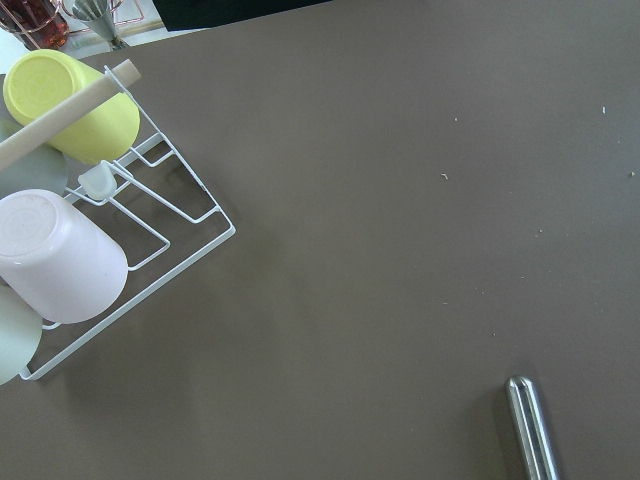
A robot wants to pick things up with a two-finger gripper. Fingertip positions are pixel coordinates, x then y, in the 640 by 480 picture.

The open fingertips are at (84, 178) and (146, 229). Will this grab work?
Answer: Yes

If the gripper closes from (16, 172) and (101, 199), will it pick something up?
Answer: No

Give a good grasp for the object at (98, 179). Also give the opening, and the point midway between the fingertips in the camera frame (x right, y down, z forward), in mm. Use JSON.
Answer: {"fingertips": [[84, 217], [143, 161]], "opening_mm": 55, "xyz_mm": [-144, -38, 325]}

